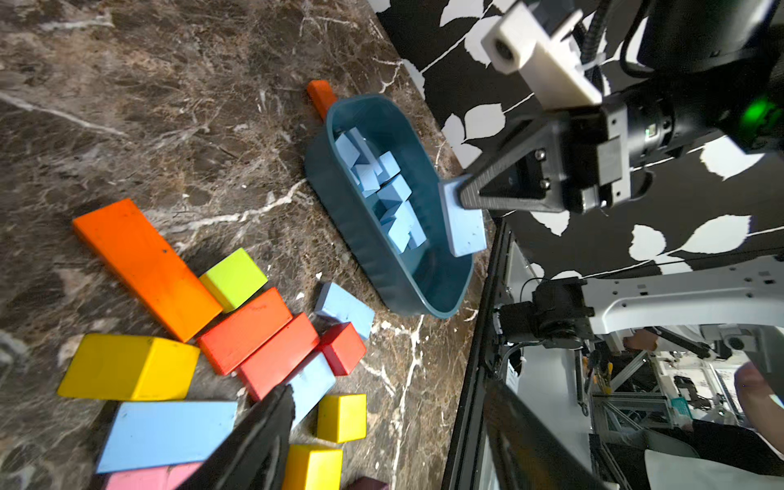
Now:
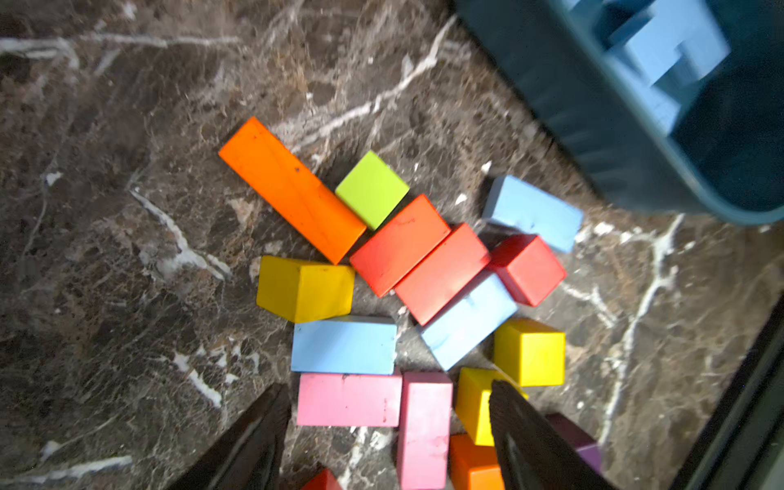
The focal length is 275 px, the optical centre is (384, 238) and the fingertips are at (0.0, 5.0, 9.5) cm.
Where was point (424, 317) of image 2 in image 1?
[263, 392]
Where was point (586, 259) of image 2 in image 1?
[377, 345]
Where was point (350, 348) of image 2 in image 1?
[184, 432]
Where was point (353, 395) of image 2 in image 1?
out of view
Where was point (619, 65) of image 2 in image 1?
[387, 234]
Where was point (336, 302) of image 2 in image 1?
[177, 383]
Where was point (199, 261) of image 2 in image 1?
out of view
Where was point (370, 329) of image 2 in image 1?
[209, 408]
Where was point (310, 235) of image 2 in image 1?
[164, 312]
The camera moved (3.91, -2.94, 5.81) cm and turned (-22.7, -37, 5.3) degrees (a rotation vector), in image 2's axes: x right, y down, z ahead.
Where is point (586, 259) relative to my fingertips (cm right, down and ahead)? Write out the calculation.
Match in image 1: (377, 345)
Lens distortion: small, but non-square pixels can throw off triangulation
Estimated depth ≈ 20.0 cm
Right of the camera = (x − centre x) × depth ÷ focal length = (586 − 384) × 20.0 ÷ 275 = 14.7 cm
Down from the camera = (y − centre y) × depth ÷ focal length = (259 − 238) × 20.0 ÷ 275 = 1.5 cm
Offset = (right, down, depth) − fingertips = (14.7, 1.5, 20.0) − (0.0, 5.0, 9.5) = (14.7, -3.5, 10.5) cm
If I closed now, would that point be between the fingertips? no
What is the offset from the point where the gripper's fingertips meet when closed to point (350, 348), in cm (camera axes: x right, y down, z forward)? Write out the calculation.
Match in image 1: (184, 432)
Lens distortion: small
Without the rotation = (184, 432) rotated by (22.7, 37, -5.3) degrees = (410, 284)
Disparity in y = 284 − 348 = -64 px
Pixels from centre = 284 − 238 = 46 px
Depth = (focal length × move down − pixels from centre × move ahead) ÷ disparity = (275 × (-2.94) − 46 × 5.81) ÷ (-64) = (-808.5 − 267.26) ÷ (-64) = -1075.76 ÷ (-64) = 16.8 cm
Right of the camera ≈ -2.1 cm
Down from the camera ≈ 6.4 cm
Offset = (right, down, depth) − fingertips = (-2.1, 6.4, 16.8) − (0.0, 5.0, 9.5) = (-2.1, 1.4, 7.3) cm
If I closed now, would that point be between the fingertips? no
